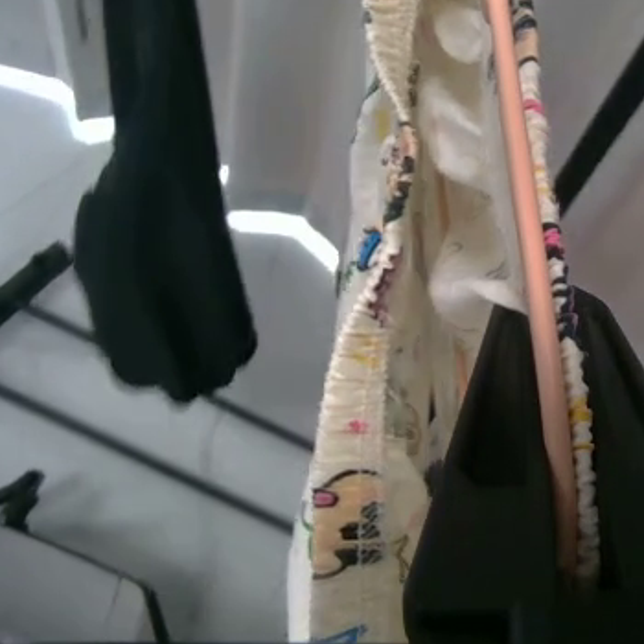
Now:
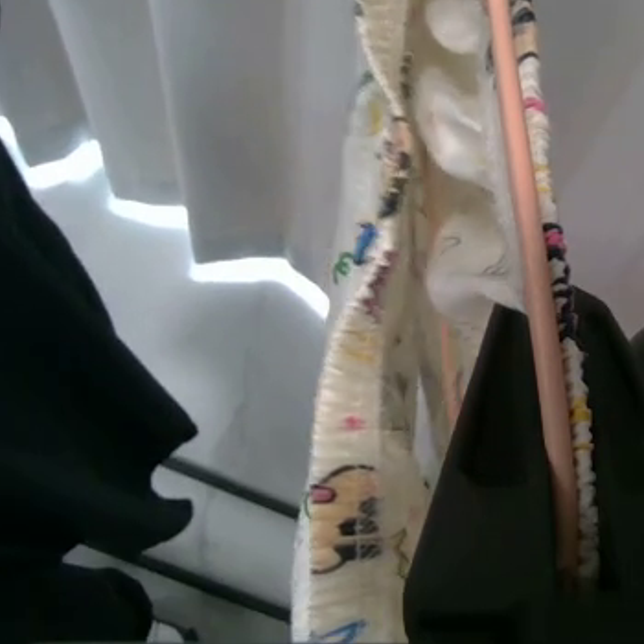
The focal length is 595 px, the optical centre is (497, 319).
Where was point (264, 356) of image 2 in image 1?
[273, 303]
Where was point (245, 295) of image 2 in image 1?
[258, 250]
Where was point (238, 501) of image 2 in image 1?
[244, 424]
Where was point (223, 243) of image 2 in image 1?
[243, 202]
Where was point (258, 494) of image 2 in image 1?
[263, 420]
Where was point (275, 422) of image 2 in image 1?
[280, 360]
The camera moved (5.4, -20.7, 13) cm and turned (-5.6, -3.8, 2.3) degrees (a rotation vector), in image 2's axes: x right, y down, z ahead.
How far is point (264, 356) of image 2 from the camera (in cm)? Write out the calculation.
Match in image 1: (273, 303)
Lens distortion: small
With the camera's turn undone = (273, 303) rotated by (5.6, 3.8, -2.3) degrees = (314, 254)
Disparity in y = 254 − 356 = -102 px
Pixels from centre = 254 − 319 = -65 px
Depth = (focal length × move down − pixels from centre × move ahead) ÷ disparity = (595 × (-20.7) − (-65) × 13) ÷ (-102) = (-12316.5 − (-845)) ÷ (-102) = -11471.5 ÷ (-102) = 112.5 cm
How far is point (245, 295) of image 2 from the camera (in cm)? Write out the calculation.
Match in image 1: (258, 250)
Lens distortion: small
With the camera's turn undone = (258, 250) rotated by (5.6, 3.8, -2.3) degrees = (296, 201)
Disparity in y = 201 − 295 = -94 px
Pixels from centre = 201 − 319 = -118 px
Depth = (focal length × move down − pixels from centre × move ahead) ÷ disparity = (595 × (-20.7) − (-118) × 13) ÷ (-94) = (-12316.5 − (-1534)) ÷ (-94) = -10782.5 ÷ (-94) = 114.7 cm
